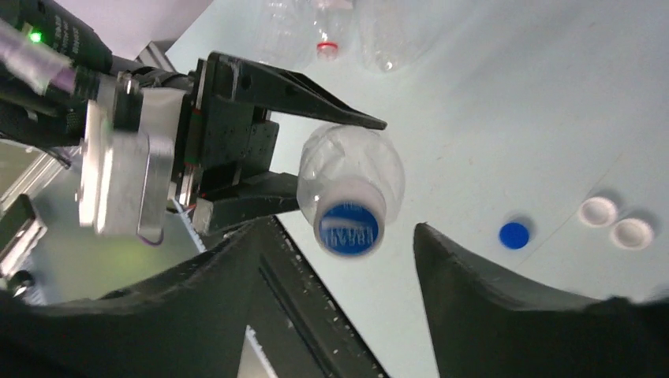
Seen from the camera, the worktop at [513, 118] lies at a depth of 40.6 cm.
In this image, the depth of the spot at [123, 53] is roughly 66.3 cm.
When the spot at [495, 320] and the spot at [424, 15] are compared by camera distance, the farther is the spot at [424, 15].
